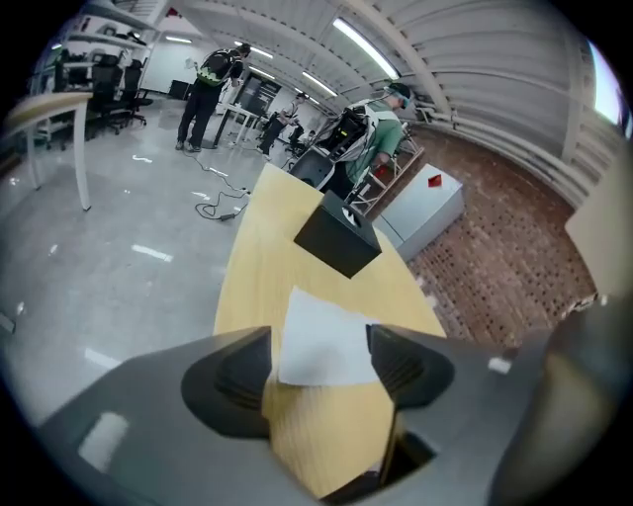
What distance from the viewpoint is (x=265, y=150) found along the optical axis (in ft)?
10.093

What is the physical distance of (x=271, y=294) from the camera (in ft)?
0.487

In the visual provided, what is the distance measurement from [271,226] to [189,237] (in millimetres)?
1022

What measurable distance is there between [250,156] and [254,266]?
3372mm

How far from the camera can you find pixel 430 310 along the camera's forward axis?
415mm

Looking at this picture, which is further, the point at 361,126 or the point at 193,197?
the point at 193,197

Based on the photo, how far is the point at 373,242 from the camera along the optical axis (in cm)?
21.2

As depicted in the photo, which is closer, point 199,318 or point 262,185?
point 262,185

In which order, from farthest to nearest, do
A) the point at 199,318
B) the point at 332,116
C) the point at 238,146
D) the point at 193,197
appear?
the point at 332,116 → the point at 238,146 → the point at 193,197 → the point at 199,318

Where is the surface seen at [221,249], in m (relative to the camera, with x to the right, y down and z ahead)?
(-0.691, -0.019, 0.933)

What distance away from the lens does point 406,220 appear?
144.8 cm

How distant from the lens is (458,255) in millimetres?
1374

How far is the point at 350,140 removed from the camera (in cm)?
84.1

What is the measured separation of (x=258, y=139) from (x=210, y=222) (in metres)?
4.750

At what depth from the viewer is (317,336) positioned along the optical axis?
0.479 feet

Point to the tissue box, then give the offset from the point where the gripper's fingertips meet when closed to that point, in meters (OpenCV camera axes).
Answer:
(340,237), offset (0.022, -0.074, 0.101)

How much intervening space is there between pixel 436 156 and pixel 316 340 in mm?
2955

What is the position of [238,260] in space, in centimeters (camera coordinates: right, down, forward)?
(-8.8, 0.9, 15.0)
